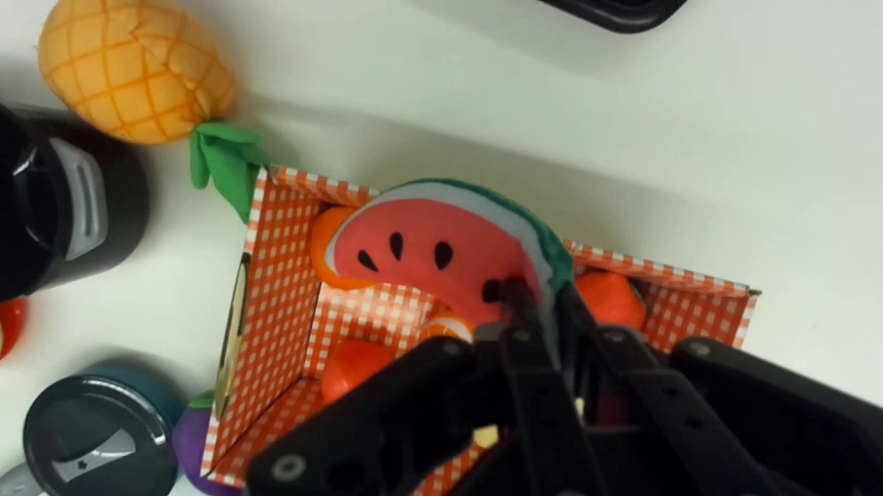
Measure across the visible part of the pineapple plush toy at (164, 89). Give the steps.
Physical size: about 7.6 cm
Opposite edges: (131, 142), (203, 28)
Size in the image = sqrt((203 - 131)^2 + (142 - 28)^2) = 135 px
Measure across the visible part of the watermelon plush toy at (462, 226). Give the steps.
Physical size: about 4.3 cm
Opposite edges: (438, 297), (477, 186)
Size in the image = sqrt((477 - 438)^2 + (297 - 186)^2) = 118 px
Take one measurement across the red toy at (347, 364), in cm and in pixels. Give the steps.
Physical size: about 4.4 cm
Opposite edges: (320, 383), (377, 344)
Size in the image = sqrt((377 - 320)^2 + (383 - 344)^2) = 69 px
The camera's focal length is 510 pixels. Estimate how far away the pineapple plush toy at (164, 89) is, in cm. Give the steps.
Depth = focal length * physical size / size in the image = 510 * 7.6 / 135 = 28.7 cm
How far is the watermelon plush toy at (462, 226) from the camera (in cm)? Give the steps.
Depth = focal length * physical size / size in the image = 510 * 4.3 / 118 = 18.6 cm
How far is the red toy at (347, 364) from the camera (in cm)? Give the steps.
Depth = focal length * physical size / size in the image = 510 * 4.4 / 69 = 32.5 cm
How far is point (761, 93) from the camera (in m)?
0.334
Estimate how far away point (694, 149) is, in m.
0.341
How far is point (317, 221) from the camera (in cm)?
30.9
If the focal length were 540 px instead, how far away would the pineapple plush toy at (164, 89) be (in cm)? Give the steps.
Depth = focal length * physical size / size in the image = 540 * 7.6 / 135 = 30.4 cm
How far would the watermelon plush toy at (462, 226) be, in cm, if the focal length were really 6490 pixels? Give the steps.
Depth = focal length * physical size / size in the image = 6490 * 4.3 / 118 = 236.5 cm
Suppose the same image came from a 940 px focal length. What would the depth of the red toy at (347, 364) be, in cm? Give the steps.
Depth = focal length * physical size / size in the image = 940 * 4.4 / 69 = 59.9 cm
